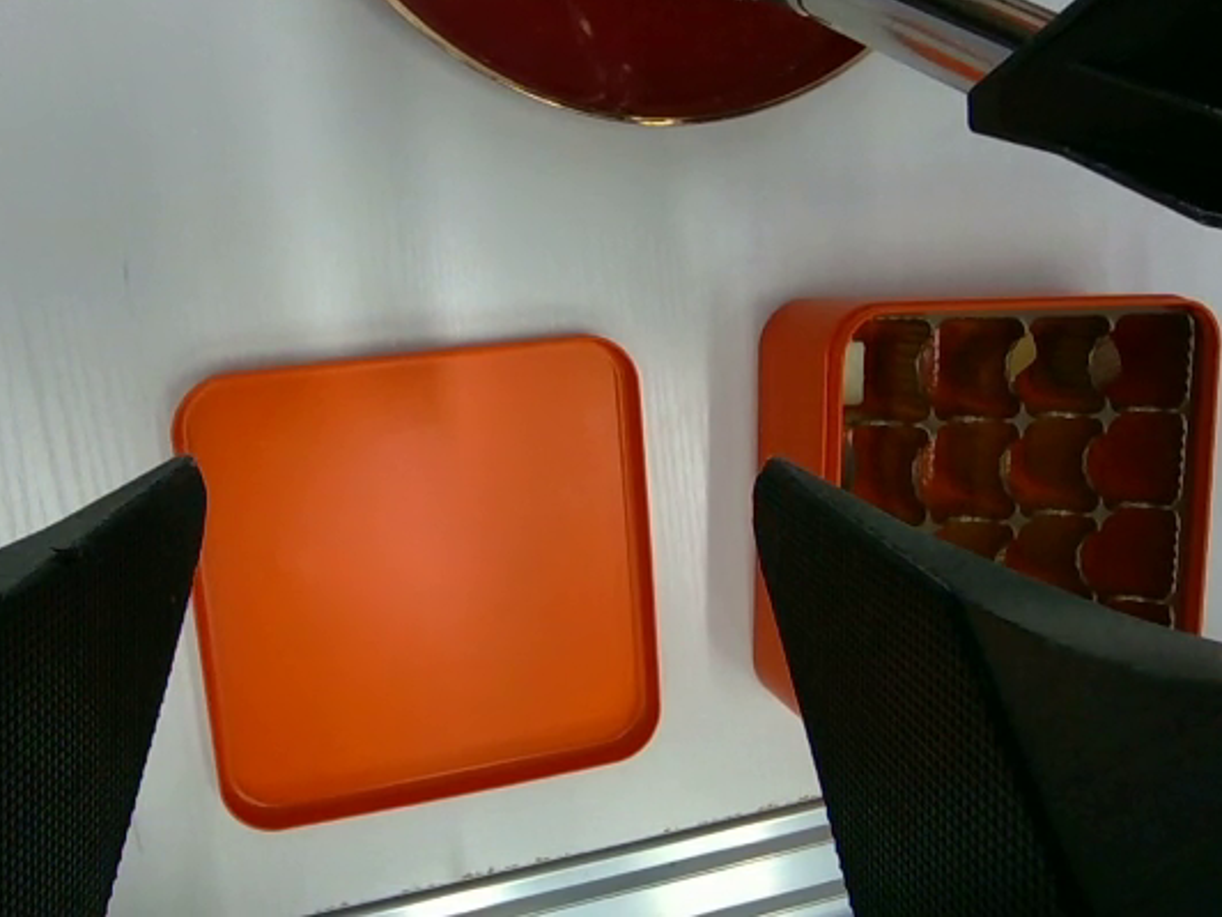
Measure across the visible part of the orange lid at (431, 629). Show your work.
Real size ≈ 18.6 cm
Opposite edges: (400, 357), (450, 793)
Size in the image = √((450 − 400)² + (793 − 357)²) = 439 px
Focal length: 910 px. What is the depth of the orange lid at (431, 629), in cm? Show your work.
Depth = focal length × real size ÷ size in the image = 910 × 18.6 ÷ 439 = 38.6 cm
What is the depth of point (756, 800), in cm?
41.7
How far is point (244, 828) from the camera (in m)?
0.365
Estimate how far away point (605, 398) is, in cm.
37.9
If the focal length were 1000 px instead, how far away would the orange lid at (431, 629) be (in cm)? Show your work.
Depth = focal length × real size ÷ size in the image = 1000 × 18.6 ÷ 439 = 42.4 cm
